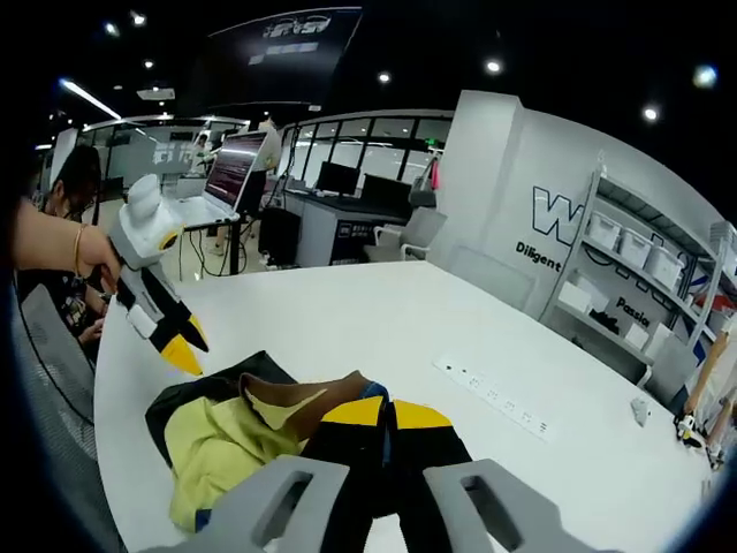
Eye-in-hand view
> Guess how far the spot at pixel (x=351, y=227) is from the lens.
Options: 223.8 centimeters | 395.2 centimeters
223.8 centimeters
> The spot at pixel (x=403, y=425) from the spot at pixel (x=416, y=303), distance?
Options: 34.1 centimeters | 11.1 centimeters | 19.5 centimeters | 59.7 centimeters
59.7 centimeters
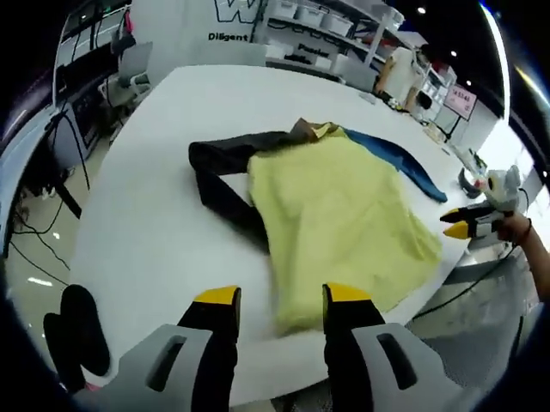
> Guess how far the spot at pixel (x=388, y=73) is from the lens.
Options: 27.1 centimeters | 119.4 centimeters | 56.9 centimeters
119.4 centimeters
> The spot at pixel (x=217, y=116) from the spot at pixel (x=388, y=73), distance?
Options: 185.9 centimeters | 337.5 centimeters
185.9 centimeters
